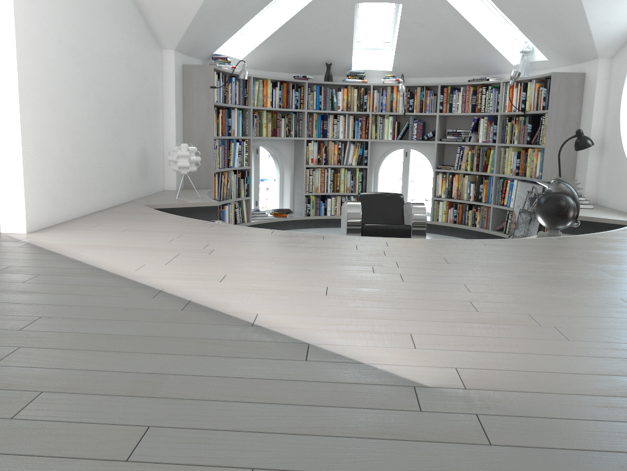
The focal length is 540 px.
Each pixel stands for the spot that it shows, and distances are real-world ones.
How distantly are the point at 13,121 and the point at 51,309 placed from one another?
5.79 ft

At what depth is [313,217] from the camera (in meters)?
7.76

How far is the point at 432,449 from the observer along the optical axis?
1.16m

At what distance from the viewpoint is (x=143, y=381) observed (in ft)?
4.70

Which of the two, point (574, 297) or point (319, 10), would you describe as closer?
point (574, 297)

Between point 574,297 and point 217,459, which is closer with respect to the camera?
point 217,459

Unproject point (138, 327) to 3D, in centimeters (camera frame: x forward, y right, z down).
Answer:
(182, -59, 36)

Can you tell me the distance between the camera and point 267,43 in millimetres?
6834

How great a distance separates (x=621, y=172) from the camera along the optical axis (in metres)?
5.19

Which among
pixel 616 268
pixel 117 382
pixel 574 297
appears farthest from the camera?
pixel 616 268

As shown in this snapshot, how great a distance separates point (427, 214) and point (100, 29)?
5.31 m

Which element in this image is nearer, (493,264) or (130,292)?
(130,292)

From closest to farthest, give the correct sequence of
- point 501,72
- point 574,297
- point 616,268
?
point 574,297 < point 616,268 < point 501,72

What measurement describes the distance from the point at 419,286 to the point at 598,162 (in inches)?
164

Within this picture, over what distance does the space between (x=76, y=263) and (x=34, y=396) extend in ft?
4.62

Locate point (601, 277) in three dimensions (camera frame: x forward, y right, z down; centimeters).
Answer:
(264, 140, 28)

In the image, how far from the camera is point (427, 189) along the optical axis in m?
32.2

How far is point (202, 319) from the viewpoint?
1906 millimetres

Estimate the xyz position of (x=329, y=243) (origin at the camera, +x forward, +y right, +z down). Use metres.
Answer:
(3.29, 0.09, 0.15)

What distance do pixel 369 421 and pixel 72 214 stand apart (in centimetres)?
327

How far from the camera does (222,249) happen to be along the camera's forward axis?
3029 mm

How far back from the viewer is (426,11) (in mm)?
6583

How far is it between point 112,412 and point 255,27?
20.4 feet
